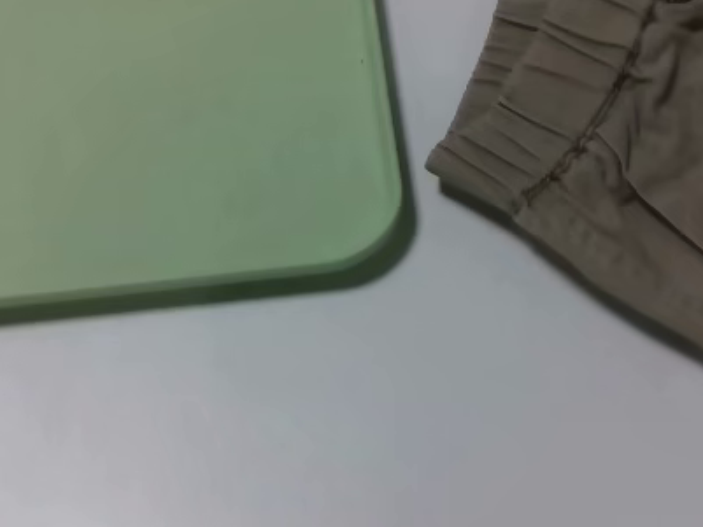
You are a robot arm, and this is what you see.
| farther from camera (the spot at column 256, row 133 vs the spot at column 698, row 372) | the spot at column 256, row 133 |
| the waistband at column 565, row 123 depth | 43 cm |
| the spot at column 241, row 49 camera depth | 46 cm |
| distance between the waistband at column 565, row 123 and the spot at column 239, row 142 | 13 cm |
| depth reading for the spot at column 468, row 191 | 41 cm |
